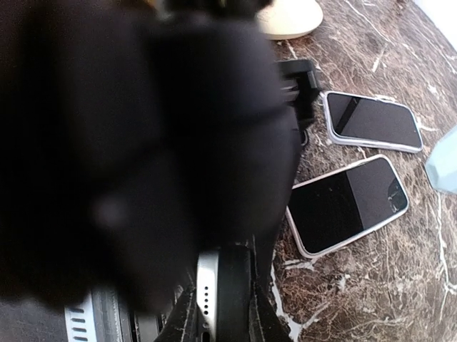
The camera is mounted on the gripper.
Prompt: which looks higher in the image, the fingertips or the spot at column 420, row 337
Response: The fingertips are higher in the image.

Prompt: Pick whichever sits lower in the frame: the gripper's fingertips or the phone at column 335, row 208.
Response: The gripper's fingertips are lower in the frame.

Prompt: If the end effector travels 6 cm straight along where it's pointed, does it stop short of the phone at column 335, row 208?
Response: Yes.

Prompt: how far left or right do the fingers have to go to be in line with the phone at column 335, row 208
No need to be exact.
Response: Estimate: 12 cm to the right.

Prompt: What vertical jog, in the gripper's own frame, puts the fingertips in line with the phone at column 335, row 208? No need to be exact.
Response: You'd move 5 cm down.

